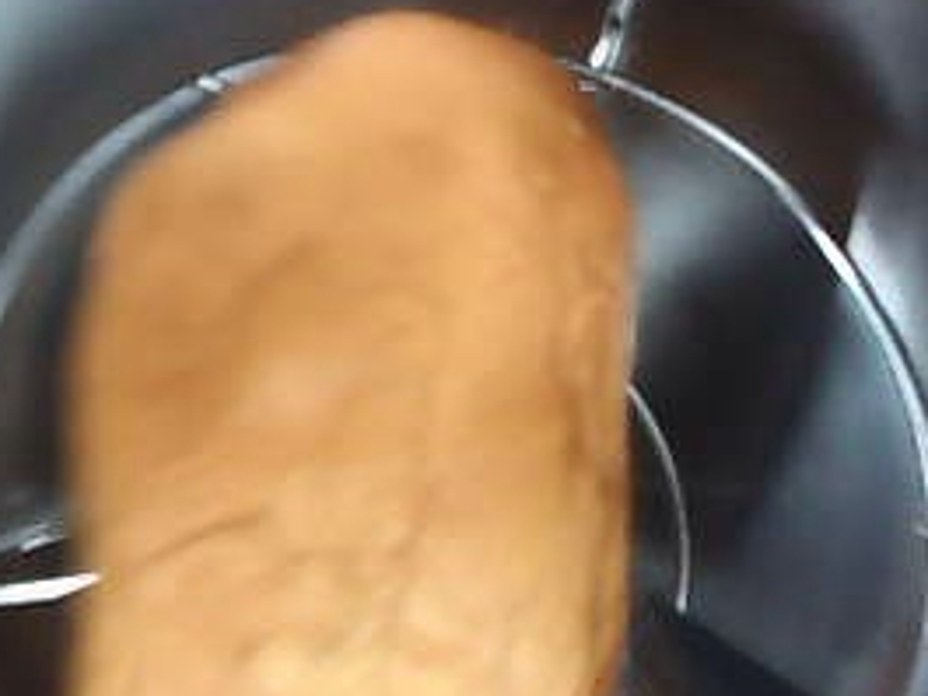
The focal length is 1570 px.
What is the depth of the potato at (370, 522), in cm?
13.7
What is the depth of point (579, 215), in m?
0.138
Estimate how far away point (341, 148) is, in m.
0.144
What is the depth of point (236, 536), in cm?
13.5
